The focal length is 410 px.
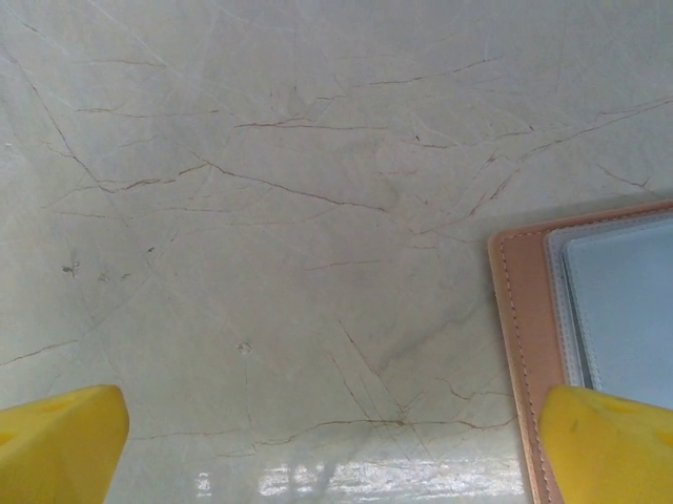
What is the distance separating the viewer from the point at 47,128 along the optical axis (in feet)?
0.444

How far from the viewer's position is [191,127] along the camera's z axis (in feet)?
0.443

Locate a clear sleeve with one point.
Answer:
(623, 305)

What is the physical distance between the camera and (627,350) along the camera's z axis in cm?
13.0

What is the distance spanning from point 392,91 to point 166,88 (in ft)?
0.245

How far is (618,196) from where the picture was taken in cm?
13.2

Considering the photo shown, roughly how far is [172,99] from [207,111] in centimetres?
1.2

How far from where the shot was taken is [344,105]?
0.442 ft

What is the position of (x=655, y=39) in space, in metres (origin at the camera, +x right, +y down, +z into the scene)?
(0.107, -0.070, 0.135)

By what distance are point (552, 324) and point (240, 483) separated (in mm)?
111

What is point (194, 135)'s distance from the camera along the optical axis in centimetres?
13.5

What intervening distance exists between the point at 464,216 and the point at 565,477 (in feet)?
0.248

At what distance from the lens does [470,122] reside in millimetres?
134

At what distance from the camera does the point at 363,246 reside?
5.21 inches

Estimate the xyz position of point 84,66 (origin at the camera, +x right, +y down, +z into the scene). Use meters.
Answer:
(-0.082, -0.062, 0.136)
